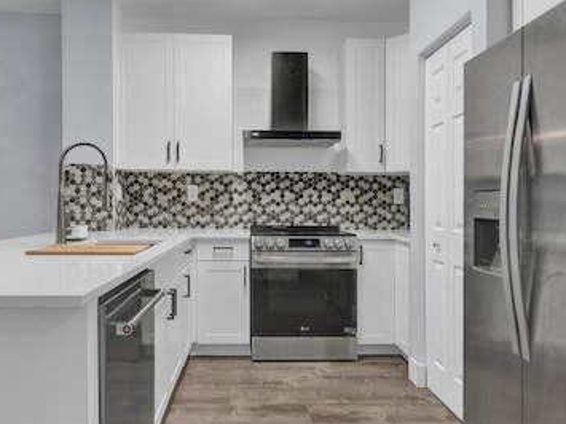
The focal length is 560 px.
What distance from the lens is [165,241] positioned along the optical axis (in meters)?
3.01

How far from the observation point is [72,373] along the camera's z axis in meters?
1.26

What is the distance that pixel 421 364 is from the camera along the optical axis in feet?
11.4

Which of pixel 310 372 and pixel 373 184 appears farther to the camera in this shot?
pixel 373 184

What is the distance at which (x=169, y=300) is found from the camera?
2.81 m

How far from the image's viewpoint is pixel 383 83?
438 centimetres

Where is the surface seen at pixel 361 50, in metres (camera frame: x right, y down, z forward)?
(0.60, -1.25, 4.36)

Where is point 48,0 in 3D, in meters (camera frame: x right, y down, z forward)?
(-1.79, -1.61, 4.22)

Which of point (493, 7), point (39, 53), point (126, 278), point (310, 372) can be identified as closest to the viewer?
point (126, 278)

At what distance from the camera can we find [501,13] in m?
2.43

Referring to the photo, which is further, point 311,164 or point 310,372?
point 311,164

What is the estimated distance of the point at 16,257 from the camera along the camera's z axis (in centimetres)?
207

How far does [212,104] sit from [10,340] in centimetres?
328

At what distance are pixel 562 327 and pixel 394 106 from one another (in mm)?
2948

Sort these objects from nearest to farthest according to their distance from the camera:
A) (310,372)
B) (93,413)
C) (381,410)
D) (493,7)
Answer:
1. (93,413)
2. (493,7)
3. (381,410)
4. (310,372)

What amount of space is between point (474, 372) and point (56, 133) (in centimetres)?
376

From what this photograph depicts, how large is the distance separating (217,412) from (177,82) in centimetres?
249

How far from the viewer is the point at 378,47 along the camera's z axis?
14.3 ft

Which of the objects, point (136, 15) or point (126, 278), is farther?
point (136, 15)

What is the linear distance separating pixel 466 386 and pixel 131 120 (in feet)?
10.2

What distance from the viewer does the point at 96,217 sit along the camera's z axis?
167 inches

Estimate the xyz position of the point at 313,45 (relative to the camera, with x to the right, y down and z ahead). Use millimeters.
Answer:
(253, -1416, 4778)

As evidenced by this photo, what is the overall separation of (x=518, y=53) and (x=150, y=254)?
1494mm
